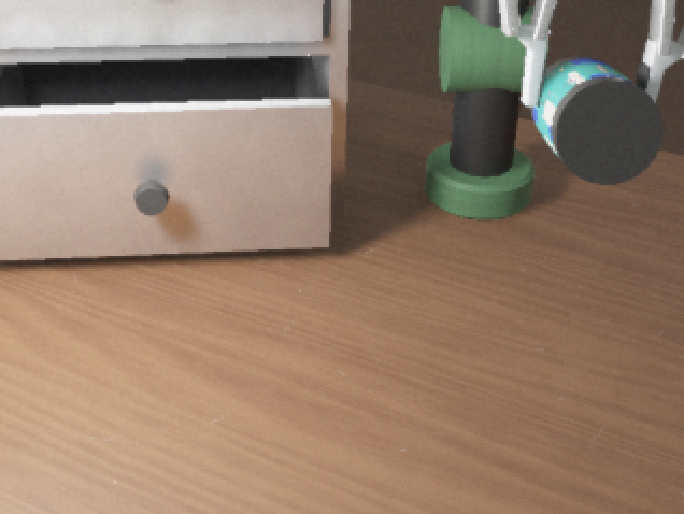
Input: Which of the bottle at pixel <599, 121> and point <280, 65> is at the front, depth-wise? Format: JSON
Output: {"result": "bottle at pixel <599, 121>"}
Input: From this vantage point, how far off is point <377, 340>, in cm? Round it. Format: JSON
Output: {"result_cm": 85}
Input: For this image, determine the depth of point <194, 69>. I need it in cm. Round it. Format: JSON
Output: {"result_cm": 107}
